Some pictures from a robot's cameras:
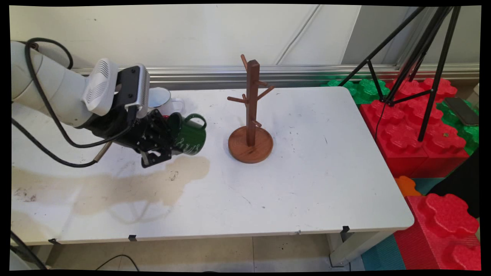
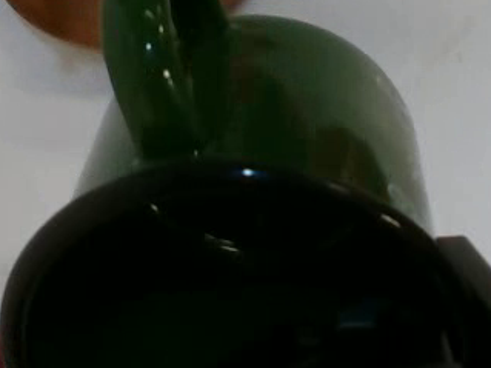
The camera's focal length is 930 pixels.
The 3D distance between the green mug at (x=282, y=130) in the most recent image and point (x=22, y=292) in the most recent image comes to 5.0 centimetres.
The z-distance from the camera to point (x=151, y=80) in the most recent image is 13.8 centimetres.
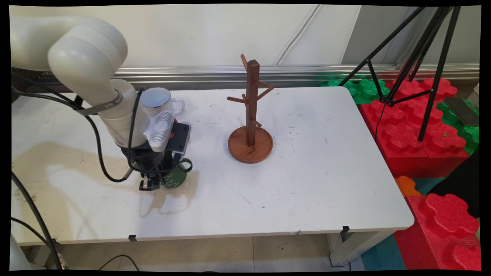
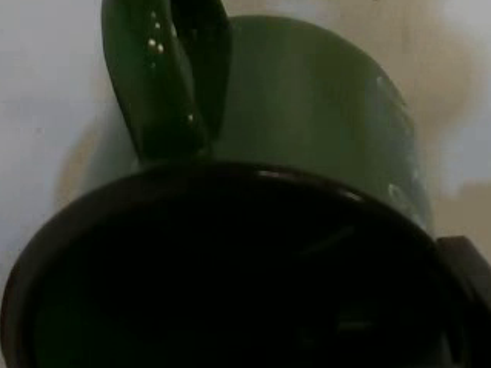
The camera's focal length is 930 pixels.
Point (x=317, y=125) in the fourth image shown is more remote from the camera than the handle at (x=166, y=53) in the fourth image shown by 2.0 centimetres.
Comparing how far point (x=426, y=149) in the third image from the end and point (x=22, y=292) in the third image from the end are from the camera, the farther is point (x=426, y=149) in the third image from the end.
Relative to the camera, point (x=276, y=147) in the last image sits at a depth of 14.5 centimetres.
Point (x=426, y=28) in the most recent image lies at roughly 24.1 centimetres from the camera.
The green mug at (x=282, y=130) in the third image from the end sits 15.3 centimetres from the camera.
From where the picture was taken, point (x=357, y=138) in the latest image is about 16.0 centimetres away.
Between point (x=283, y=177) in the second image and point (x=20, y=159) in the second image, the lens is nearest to point (x=283, y=177) in the second image.
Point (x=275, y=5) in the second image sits 42.6 centimetres from the camera.
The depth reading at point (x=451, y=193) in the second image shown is 39.4 centimetres.
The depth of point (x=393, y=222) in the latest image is 14.6 centimetres.
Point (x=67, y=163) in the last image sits 26.3 centimetres from the camera.
